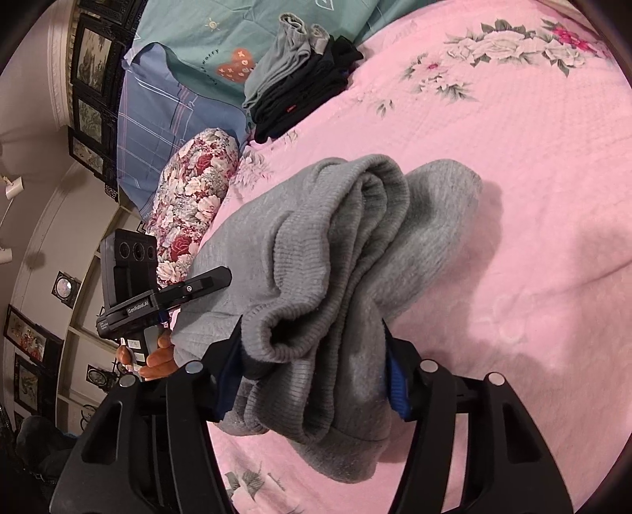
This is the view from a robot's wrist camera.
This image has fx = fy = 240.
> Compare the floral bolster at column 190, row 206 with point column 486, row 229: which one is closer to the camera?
Point column 486, row 229
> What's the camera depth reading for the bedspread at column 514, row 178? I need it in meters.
0.12 m
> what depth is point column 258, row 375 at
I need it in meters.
0.09 m
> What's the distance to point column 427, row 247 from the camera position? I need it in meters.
0.11 m
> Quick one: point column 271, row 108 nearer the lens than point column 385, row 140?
No
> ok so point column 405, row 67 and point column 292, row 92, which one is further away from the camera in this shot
Point column 292, row 92
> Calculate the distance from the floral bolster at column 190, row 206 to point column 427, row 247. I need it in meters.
0.71 m
